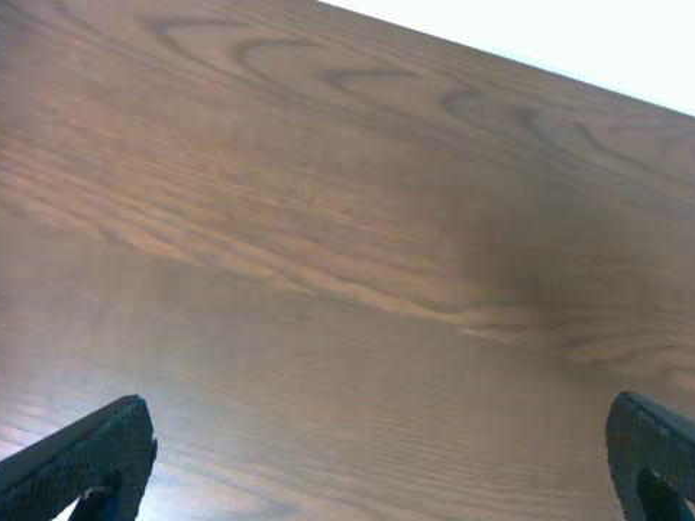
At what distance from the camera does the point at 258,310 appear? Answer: It's about 436 mm away.
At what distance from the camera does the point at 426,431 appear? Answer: It's about 419 mm away.
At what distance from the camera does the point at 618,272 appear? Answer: It's about 492 mm away.
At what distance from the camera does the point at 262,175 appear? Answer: It's about 479 mm away.
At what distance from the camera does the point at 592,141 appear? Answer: It's about 543 mm away.
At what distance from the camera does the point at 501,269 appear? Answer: It's about 477 mm away.
